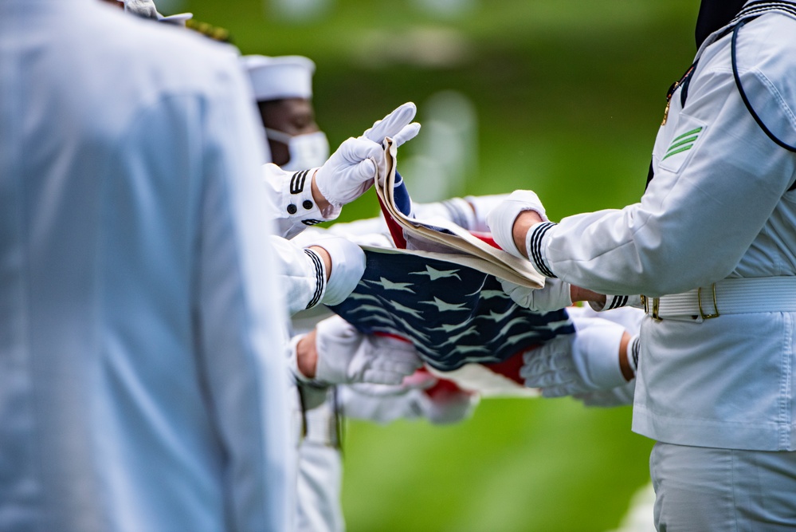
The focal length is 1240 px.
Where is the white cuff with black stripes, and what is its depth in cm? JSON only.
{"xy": [317, 278], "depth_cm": 205.2}
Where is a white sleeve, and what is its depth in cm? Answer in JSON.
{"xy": [299, 274], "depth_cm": 200.4}
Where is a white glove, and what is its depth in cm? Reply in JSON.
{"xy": [361, 356], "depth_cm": 248.5}
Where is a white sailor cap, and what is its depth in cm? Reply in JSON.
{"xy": [280, 76], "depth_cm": 304.8}
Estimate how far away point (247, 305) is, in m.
1.452
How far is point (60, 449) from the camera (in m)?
1.437
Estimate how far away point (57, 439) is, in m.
1.437
